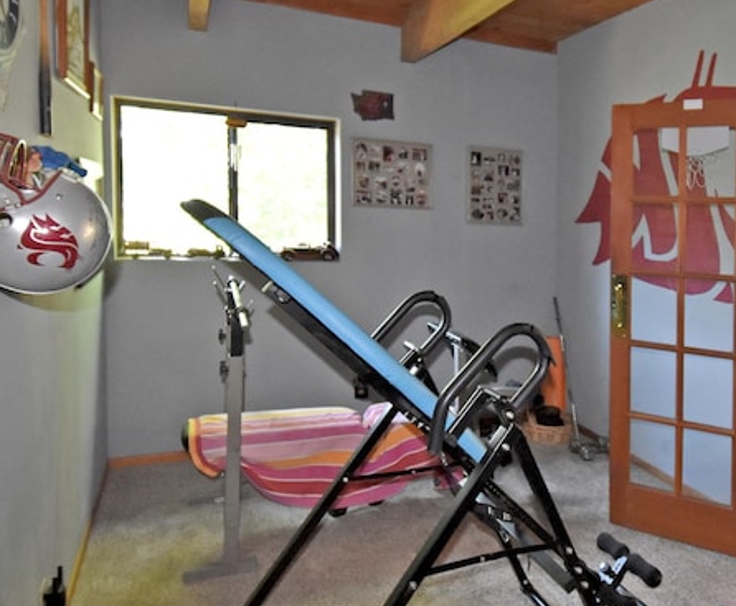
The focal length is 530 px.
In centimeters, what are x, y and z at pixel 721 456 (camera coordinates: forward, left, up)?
(253, -153, -67)

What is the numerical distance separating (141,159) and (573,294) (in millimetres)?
3010

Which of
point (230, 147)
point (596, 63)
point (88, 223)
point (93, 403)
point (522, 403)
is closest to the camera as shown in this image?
point (88, 223)

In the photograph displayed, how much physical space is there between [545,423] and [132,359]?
2661 mm

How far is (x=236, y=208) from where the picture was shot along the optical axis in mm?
3156

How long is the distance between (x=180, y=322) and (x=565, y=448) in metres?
2.55

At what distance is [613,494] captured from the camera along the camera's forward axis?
264 cm

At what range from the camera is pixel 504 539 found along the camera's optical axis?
5.99ft

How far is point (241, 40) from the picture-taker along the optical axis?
3.05 m

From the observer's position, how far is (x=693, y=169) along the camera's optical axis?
8.34 feet

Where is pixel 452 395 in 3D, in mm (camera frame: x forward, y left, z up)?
(1255, -188, -212)

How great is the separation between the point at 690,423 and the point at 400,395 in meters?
1.82

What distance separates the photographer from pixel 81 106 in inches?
85.0

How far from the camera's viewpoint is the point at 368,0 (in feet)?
10.5

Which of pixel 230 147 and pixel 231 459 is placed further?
pixel 230 147

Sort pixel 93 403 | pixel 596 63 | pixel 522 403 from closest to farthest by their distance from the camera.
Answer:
pixel 522 403 → pixel 93 403 → pixel 596 63

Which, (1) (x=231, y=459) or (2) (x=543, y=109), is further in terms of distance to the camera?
(2) (x=543, y=109)

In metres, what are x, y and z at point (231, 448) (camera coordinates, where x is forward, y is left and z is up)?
(2.09, 0.55, -0.58)

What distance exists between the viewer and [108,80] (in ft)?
9.09

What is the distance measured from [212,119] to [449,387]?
8.16 feet

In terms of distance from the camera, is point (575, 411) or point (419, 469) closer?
point (419, 469)

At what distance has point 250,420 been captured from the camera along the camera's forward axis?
2759 millimetres

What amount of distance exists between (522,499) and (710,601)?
89cm
